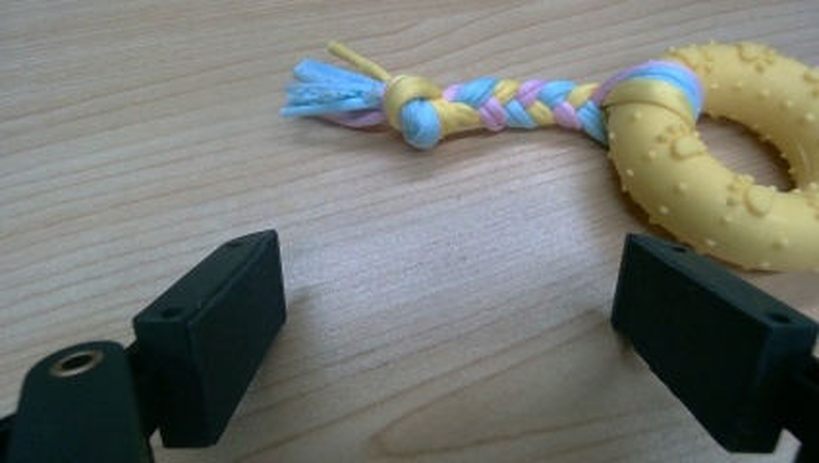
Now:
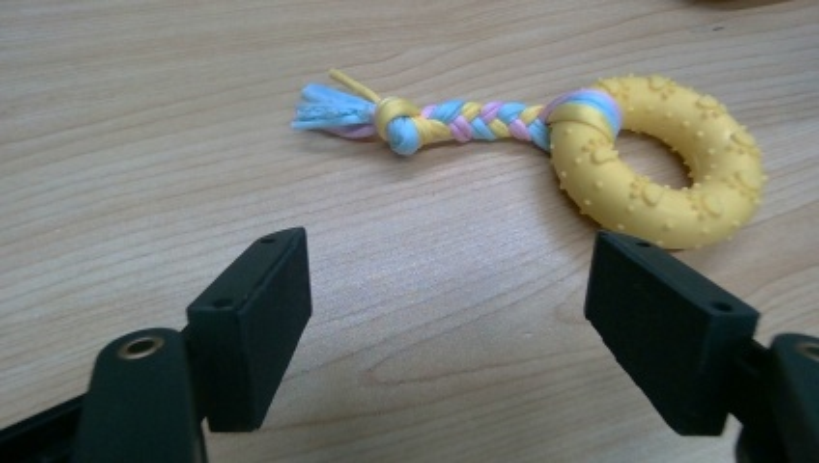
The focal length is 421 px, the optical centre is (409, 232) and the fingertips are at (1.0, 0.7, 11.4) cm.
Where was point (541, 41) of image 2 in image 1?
[587, 7]
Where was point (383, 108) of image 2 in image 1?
[395, 88]
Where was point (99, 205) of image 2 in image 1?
[43, 213]
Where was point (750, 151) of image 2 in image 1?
out of view
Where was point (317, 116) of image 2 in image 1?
[312, 100]
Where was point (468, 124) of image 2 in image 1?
[502, 108]
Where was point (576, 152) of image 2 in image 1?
[648, 143]
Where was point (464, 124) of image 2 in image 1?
[497, 108]
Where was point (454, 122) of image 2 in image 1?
[485, 106]
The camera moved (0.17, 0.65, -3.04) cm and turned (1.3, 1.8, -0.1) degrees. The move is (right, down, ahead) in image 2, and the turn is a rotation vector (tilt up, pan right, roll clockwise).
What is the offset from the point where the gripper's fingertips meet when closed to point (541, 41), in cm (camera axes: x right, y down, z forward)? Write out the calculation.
In image 1: (587, 7)
Lens distortion: small
With the camera's turn undone = (587, 7) rotated by (-1.3, -1.8, 0.1) degrees = (570, 22)
Shift in x = 570 - 541 = 29 px
Pixels from centre = 570 - 409 = 161 px
Depth = (focal length · move right - pixels from centre · move ahead) / shift = (421 · 0.17 - 161 · (-3.04)) / 29 = (71.57 - (-489.44)) / 29 = 561.01 / 29 = 19.3 cm
Right of the camera = (x - centre x) · depth / focal length = (541 - 409) · 19.3 / 421 = 6.1 cm
Down from the camera = (y - centre y) · depth / focal length = (41 - 232) · 19.3 / 421 = -8.8 cm
From the fingertips = (right, down, depth) - fingertips = (6.1, -8.8, 19.3) - (1.0, 0.7, 11.4) = (5.1, -9.5, 7.9) cm
Between the fingers? no
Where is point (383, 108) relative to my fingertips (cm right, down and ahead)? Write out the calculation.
In image 1: (395, 88)
Lens distortion: small
With the camera's turn undone = (395, 88) rotated by (-1.3, -1.8, 0.1) degrees = (382, 98)
Shift in y = 98 - 108 = -10 px
Pixels from centre = 98 - 232 = -134 px
Depth = (focal length · move down - pixels from centre · move ahead) / shift = (421 · 0.65 - (-134) · (-3.04)) / (-10) = (273.65 - 407.36) / (-10) = -133.71 / (-10) = 13.4 cm
Right of the camera = (x - centre x) · depth / focal length = (383 - 409) · 13.4 / 421 = -0.8 cm
Down from the camera = (y - centre y) · depth / focal length = (108 - 232) · 13.4 / 421 = -3.9 cm
From the fingertips = (right, down, depth) - fingertips = (-0.8, -3.9, 13.4) - (1.0, 0.7, 11.4) = (-1.8, -4.6, 2.0) cm
Between the fingers? no
